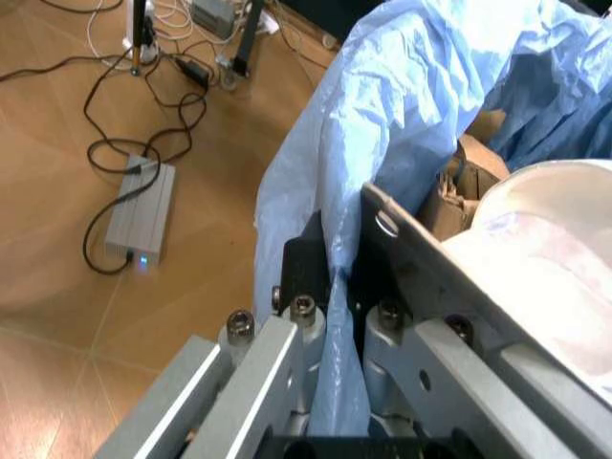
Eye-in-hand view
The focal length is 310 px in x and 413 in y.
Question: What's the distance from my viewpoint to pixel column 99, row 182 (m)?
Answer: 0.893

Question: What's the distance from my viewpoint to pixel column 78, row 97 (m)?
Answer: 0.986

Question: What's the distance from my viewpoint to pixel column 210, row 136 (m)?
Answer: 1.159

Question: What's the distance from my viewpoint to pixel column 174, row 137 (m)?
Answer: 1.082

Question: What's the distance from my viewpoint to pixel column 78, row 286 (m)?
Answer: 0.752

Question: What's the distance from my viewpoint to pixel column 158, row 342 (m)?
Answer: 0.774

